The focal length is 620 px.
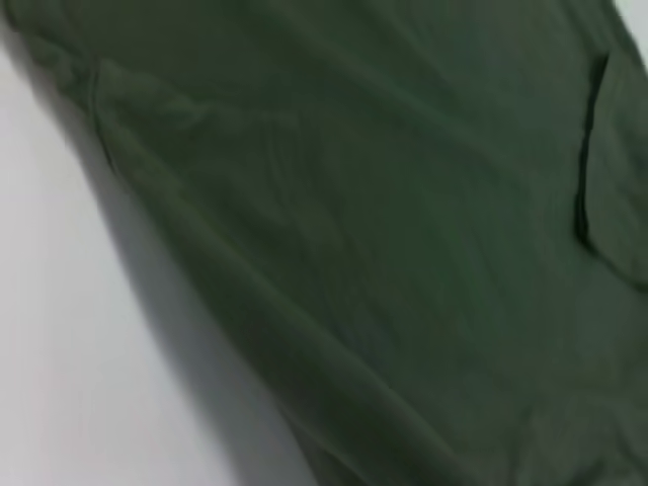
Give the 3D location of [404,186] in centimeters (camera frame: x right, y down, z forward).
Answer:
(4.5, -3.1, 32.1)

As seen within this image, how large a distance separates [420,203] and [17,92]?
19.3 centimetres

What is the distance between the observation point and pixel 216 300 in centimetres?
23.6

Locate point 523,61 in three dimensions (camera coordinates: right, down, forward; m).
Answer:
(0.142, -0.128, 0.428)

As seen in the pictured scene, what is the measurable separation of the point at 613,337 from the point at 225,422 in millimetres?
264

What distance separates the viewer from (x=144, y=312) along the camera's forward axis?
0.724ft

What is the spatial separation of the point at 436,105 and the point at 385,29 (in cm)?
5.2

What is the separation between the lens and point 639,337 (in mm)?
396

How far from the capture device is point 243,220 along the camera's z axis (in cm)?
25.8

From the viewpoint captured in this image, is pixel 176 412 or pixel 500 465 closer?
pixel 176 412

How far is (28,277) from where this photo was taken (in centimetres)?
20.3

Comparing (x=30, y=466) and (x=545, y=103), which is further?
(x=545, y=103)

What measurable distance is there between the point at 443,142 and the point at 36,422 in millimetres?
249

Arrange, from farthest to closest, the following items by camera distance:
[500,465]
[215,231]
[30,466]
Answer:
[500,465]
[215,231]
[30,466]

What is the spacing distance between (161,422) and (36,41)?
14.6 centimetres

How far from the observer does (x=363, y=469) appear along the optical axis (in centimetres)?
25.2

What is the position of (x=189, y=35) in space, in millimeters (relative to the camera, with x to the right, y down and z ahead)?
(-55, -92, 270)

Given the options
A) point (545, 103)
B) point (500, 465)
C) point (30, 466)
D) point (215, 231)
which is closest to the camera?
point (30, 466)

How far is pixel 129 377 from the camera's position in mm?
211

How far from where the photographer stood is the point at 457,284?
318 mm

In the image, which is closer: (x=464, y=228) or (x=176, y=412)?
(x=176, y=412)

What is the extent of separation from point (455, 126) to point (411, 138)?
1.56 inches

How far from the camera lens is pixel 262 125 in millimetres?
281
